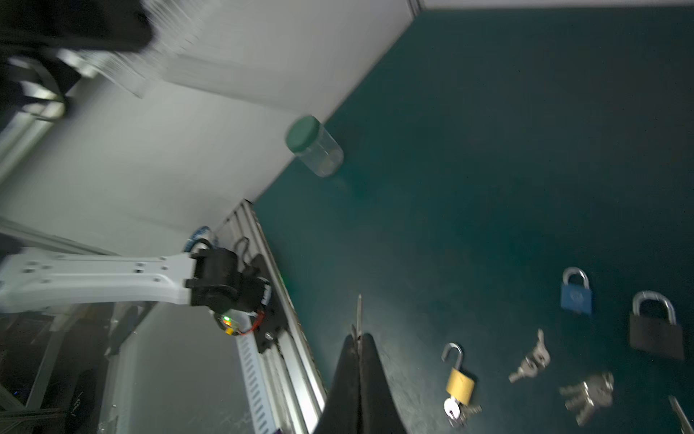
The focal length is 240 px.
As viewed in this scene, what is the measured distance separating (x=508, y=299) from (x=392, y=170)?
0.28 m

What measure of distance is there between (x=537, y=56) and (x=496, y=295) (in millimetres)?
397

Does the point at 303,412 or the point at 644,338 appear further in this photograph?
the point at 303,412

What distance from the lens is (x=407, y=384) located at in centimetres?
30.5

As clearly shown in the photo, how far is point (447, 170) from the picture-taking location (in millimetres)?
415

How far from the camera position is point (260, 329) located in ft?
1.50

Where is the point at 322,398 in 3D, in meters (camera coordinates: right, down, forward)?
(-0.054, 0.255, 0.351)

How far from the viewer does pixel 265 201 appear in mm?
667

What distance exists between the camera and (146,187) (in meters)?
0.58

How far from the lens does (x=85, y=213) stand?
54.5 cm

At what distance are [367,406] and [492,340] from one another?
0.28 m

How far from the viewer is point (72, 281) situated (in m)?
0.31

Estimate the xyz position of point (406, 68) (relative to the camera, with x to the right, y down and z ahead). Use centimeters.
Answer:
(11.5, -32.7, 61.0)

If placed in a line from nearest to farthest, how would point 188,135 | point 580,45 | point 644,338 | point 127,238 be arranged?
point 644,338, point 580,45, point 188,135, point 127,238

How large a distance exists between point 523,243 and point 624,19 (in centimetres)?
38.0

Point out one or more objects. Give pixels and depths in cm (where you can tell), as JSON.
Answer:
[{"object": "black padlock", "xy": [656, 334]}, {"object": "green lid", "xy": [302, 133], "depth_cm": 49.9}, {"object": "thin silver metal key", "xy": [359, 310]}, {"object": "brass padlock", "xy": [459, 385], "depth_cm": 27.1}]

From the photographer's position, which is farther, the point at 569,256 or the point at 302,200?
the point at 302,200

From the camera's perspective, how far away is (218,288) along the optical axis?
1.280ft
